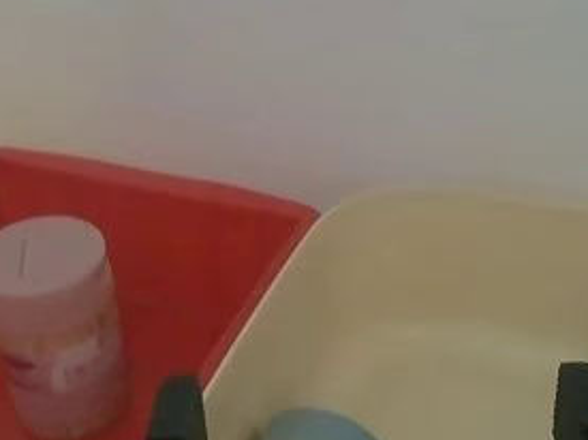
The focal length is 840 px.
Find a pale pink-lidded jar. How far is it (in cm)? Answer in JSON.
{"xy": [43, 274], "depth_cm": 29.8}
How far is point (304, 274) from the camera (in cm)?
32.2
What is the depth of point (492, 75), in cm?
38.4
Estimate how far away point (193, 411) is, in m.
0.16
